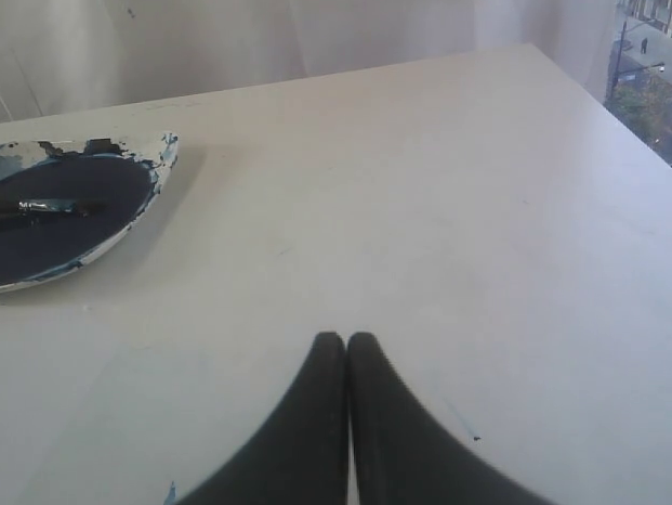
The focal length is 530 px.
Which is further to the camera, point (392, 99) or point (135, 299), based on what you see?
point (392, 99)

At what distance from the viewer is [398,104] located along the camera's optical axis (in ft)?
1.96

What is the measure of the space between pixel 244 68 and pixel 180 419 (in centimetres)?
58.6

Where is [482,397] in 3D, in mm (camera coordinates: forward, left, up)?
(289, -78, -77)

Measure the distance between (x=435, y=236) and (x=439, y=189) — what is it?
0.07 metres

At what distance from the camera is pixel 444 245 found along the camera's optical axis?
39.2 centimetres

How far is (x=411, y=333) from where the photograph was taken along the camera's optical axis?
1.080ft

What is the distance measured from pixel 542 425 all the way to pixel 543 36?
24.82 inches

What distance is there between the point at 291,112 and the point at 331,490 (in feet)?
1.94

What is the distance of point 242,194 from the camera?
1.601ft

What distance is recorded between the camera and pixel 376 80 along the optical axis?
667 mm

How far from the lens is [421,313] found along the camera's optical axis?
0.34 metres

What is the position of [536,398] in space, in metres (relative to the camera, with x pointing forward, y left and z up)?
(0.284, -0.104, -0.076)

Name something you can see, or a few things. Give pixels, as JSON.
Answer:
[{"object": "window", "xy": [644, 59]}]

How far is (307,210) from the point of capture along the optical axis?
452 millimetres

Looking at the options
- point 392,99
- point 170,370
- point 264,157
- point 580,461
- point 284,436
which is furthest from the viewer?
point 392,99

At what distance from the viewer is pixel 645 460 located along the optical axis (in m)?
0.25

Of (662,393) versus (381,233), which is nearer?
(662,393)
